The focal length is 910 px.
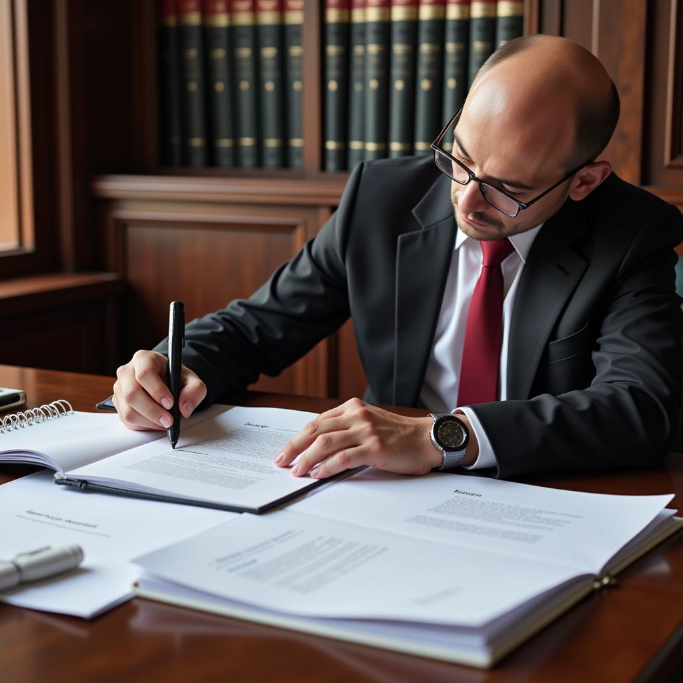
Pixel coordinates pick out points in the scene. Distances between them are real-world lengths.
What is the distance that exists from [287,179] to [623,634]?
7.71 ft

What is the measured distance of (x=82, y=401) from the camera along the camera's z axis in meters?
1.54

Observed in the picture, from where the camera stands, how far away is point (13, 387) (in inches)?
64.1

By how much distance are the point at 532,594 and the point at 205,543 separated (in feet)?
1.05

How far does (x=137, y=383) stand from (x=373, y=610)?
2.24 feet

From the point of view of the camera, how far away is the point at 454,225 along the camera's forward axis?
175 centimetres

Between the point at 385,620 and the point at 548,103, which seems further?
the point at 548,103

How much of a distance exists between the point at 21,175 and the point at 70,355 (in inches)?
23.8

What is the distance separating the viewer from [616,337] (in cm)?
154

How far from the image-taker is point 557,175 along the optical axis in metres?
1.57

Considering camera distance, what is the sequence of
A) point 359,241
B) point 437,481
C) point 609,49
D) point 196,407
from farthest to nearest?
point 609,49
point 359,241
point 196,407
point 437,481

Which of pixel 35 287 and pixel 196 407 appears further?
pixel 35 287

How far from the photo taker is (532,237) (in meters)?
1.68

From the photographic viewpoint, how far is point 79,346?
3.02m

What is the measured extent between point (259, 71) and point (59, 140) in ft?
2.27

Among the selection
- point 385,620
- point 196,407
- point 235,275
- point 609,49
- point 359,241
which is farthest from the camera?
point 235,275

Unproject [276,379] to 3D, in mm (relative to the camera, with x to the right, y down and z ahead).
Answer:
(-216, 127, 3014)

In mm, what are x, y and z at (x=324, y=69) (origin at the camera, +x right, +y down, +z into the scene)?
(-53, -854, 2854)

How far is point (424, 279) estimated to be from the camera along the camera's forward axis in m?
1.76

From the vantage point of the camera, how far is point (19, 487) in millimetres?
1117

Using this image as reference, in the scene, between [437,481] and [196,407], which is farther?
[196,407]

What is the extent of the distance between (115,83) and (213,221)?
616 millimetres

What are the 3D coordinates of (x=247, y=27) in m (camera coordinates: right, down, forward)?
(-0.30, -1.01, 2.93)
